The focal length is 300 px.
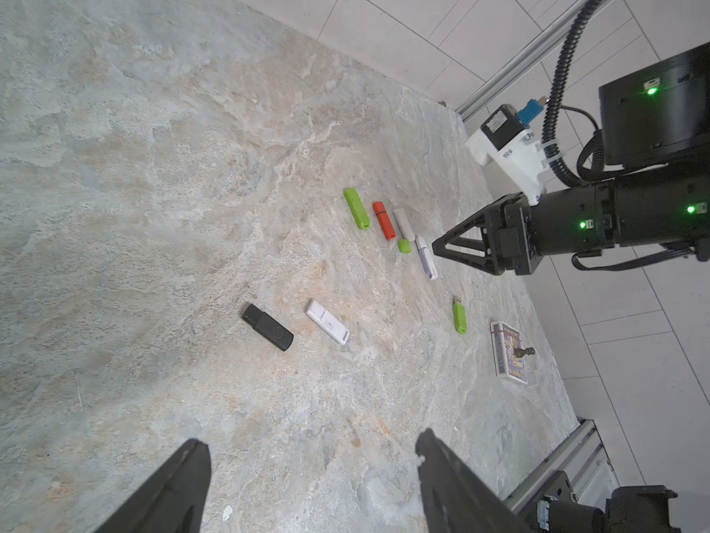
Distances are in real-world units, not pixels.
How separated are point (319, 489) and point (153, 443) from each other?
14.6 centimetres

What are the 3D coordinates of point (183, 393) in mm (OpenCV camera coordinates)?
(-132, 91, 209)

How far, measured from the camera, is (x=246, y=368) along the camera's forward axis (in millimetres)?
247

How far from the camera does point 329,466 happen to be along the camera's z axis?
26.8 cm

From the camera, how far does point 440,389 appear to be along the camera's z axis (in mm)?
405

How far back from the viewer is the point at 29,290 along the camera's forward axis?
0.556 feet

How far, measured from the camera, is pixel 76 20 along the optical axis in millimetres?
249

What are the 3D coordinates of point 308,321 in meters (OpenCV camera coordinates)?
(-0.051, 0.055, 0.304)

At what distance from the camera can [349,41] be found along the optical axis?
1.803ft

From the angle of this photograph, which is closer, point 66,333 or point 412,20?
point 66,333

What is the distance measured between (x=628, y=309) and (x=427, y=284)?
1.517ft

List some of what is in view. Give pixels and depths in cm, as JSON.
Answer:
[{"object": "white drive", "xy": [327, 321], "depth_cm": 31.8}, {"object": "black drive", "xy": [268, 327], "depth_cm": 26.7}]

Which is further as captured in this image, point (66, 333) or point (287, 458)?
point (287, 458)

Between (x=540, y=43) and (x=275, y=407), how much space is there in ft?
2.844

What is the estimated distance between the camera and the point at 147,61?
0.279m

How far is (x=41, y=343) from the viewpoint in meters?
0.165

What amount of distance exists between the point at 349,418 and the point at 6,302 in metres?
0.284

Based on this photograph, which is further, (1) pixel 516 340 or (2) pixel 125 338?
(1) pixel 516 340
